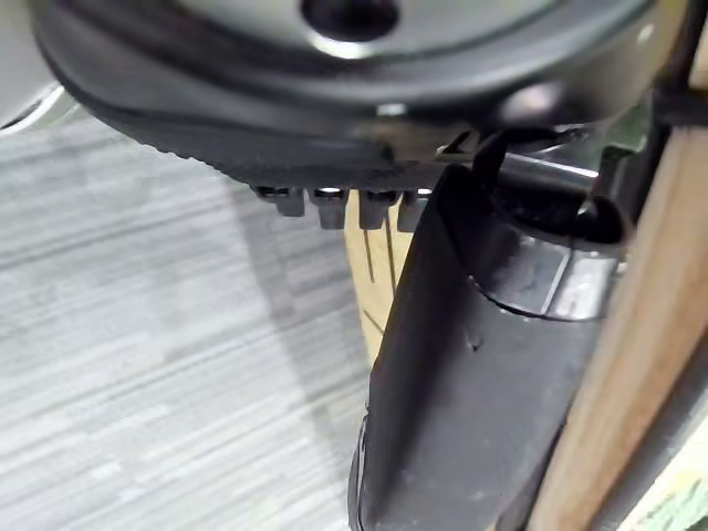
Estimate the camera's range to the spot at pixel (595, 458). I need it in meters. 0.210 meters
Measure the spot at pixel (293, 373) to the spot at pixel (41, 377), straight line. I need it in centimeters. 50.8 centimeters
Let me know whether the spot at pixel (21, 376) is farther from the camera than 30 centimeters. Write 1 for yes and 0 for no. 1
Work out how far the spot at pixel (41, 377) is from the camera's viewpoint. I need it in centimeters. 62.7 centimeters
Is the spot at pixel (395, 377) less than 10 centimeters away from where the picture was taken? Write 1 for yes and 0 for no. 1
